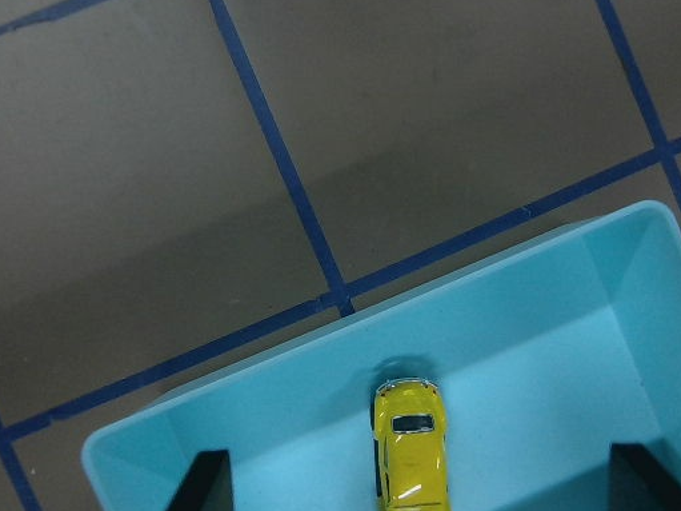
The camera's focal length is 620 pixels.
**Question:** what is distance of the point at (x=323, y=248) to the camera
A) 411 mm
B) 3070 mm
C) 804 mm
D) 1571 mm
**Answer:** A

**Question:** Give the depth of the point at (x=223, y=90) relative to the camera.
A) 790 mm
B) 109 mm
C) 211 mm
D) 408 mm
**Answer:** D

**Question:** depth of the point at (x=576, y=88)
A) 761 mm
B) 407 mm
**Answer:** B

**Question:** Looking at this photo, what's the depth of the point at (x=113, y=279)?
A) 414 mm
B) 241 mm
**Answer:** A

